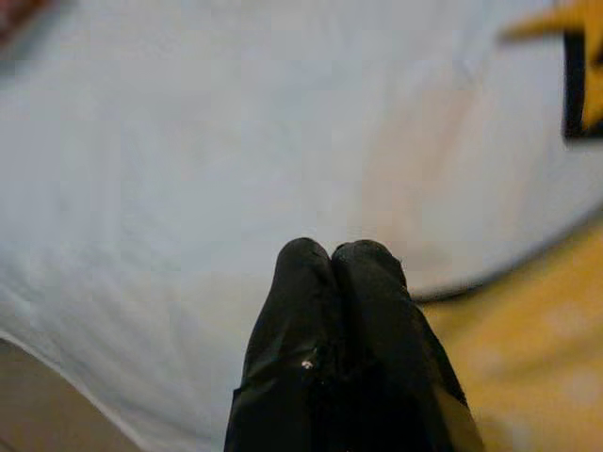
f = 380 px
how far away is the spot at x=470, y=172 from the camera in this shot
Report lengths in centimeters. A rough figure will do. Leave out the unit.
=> 19
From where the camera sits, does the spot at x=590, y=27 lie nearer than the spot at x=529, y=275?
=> Nope.
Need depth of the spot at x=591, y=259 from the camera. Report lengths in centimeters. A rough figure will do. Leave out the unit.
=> 15
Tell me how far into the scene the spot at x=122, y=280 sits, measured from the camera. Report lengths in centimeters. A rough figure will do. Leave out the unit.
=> 22
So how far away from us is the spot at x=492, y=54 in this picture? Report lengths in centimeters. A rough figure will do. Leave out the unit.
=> 22
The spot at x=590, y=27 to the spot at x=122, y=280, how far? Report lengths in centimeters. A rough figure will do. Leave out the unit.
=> 29
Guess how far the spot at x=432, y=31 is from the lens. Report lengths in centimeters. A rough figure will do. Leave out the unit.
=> 25
